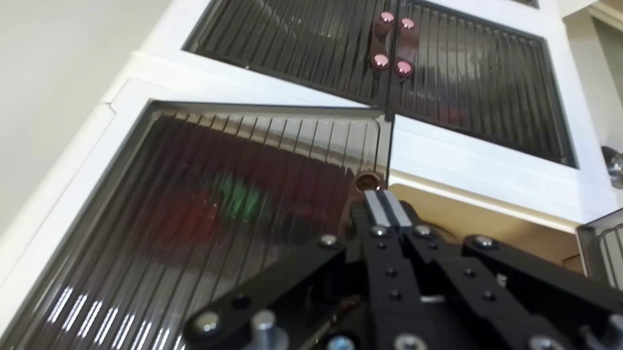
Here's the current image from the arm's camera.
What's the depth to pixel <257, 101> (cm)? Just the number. 31.4
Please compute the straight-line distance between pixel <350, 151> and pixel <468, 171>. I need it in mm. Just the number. 108
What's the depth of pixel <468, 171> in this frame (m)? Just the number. 0.318
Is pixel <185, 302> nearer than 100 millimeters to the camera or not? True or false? false
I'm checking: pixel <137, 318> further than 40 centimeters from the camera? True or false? false
